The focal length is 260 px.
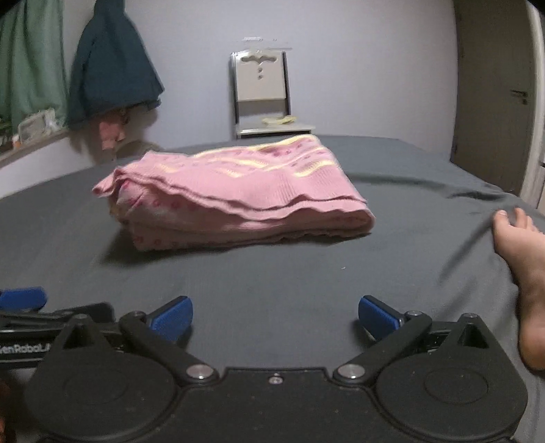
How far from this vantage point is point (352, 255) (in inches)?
8.31

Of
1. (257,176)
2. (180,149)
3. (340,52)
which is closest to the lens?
(257,176)

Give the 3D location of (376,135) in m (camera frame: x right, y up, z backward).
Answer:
(0.816, 0.689, -1.850)

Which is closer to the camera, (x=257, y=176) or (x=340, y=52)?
(x=257, y=176)

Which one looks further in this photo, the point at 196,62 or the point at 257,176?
the point at 196,62

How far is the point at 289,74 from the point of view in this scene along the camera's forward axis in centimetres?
155.2

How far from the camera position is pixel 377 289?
173 millimetres

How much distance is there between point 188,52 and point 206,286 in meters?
1.719

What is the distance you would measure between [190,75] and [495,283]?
1784 millimetres

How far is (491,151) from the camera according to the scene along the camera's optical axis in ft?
5.126

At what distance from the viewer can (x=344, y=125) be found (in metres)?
1.771

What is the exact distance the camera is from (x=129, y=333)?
0.225 ft

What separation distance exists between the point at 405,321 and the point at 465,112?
8.629 feet

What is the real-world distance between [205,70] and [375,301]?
5.742ft

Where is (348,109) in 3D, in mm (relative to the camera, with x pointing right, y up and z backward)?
(551, 830, -1721)

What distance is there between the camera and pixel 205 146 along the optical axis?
58.8cm

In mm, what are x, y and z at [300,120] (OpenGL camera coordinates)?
(189, 701, -1698)

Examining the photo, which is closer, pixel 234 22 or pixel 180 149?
pixel 180 149

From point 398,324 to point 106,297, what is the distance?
0.204m

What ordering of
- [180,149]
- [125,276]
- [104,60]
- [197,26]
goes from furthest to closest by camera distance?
[197,26], [104,60], [180,149], [125,276]

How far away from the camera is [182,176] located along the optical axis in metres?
0.201

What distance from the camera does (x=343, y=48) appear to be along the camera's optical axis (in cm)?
151.8

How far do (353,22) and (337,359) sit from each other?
2117 millimetres
